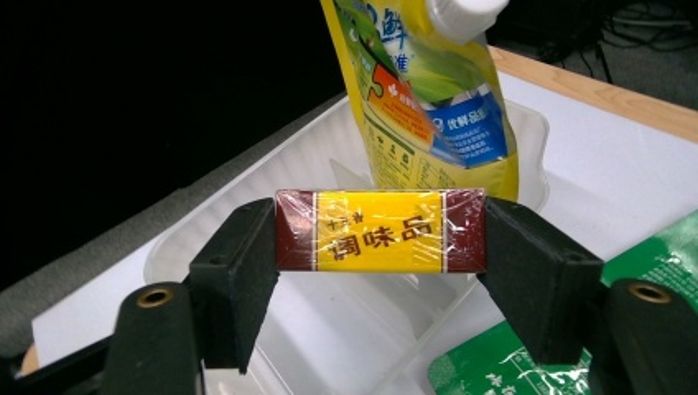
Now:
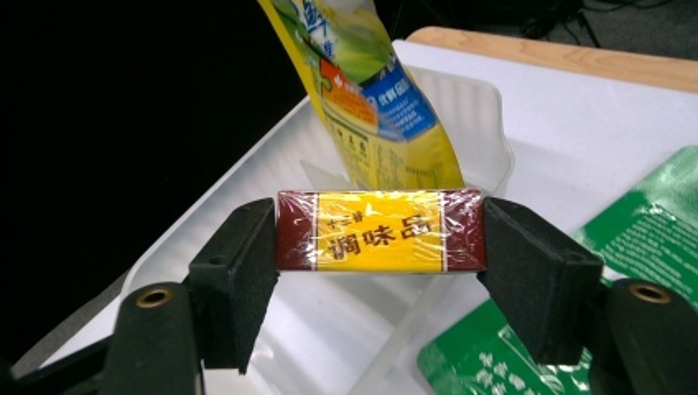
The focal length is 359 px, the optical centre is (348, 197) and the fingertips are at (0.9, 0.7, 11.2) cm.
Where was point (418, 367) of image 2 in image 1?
[428, 378]
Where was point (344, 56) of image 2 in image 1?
[418, 73]
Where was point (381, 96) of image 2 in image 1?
[450, 120]
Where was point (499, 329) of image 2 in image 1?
[510, 352]
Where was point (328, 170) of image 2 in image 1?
[354, 170]
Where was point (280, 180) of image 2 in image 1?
[311, 174]
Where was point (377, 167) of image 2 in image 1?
[419, 181]
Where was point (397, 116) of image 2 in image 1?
[464, 142]
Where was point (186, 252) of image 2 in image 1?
[193, 245]
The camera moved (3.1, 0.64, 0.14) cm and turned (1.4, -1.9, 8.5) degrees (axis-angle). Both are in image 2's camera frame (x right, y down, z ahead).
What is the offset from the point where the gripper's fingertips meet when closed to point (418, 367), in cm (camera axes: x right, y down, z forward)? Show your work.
Match in image 1: (428, 378)
Lens distortion: small
Without the rotation = (428, 378) rotated by (-1.4, 1.9, -8.5) degrees = (469, 376)
Shift in x = 469 - 418 = 51 px
Pixels from centre = 469 - 348 = 121 px
Depth = (focal length * move right - pixels from centre * move ahead) / shift = (359 * 3.1 - 121 * 0.14) / 51 = (1112.9 - 16.94) / 51 = 1095.96 / 51 = 21.5 cm
Right of the camera = (x - centre x) * depth / focal length = (418 - 348) * 21.5 / 359 = 4.2 cm
Down from the camera = (y - centre y) * depth / focal length = (367 - 197) * 21.5 / 359 = 10.2 cm
From the fingertips = (right, down, depth) - fingertips = (4.2, 10.2, 21.5) - (0.9, 0.7, 11.2) = (3.3, 9.5, 10.3) cm
Between the fingers? no
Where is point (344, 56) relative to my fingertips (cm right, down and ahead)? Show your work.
Match in image 1: (418, 73)
Lens distortion: small
Without the rotation = (418, 73) rotated by (-1.4, 1.9, -8.5) degrees = (411, 72)
Shift in x = 411 - 344 = 67 px
Pixels from centre = 411 - 348 = 63 px
Depth = (focal length * move right - pixels from centre * move ahead) / shift = (359 * 3.1 - 63 * 0.14) / 67 = (1112.9 - 8.82) / 67 = 1104.08 / 67 = 16.5 cm
Right of the camera = (x - centre x) * depth / focal length = (344 - 348) * 16.5 / 359 = -0.2 cm
Down from the camera = (y - centre y) * depth / focal length = (56 - 197) * 16.5 / 359 = -6.5 cm
From the fingertips = (right, down, depth) - fingertips = (-0.2, -6.5, 16.5) - (0.9, 0.7, 11.2) = (-1.1, -7.2, 5.3) cm
Between the fingers? no
